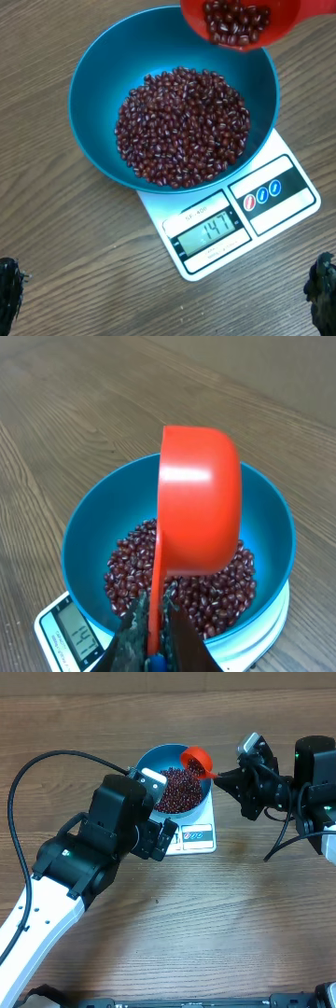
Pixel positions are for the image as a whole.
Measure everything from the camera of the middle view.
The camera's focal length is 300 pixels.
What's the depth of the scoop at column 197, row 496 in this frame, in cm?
10.1 centimetres.
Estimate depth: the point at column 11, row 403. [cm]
60.1 centimetres.
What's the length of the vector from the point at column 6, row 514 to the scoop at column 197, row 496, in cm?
37.4 centimetres.
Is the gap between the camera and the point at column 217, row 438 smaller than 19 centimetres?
Yes.
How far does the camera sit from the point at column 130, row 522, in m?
0.297 metres.
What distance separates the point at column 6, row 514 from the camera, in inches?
15.7 inches.
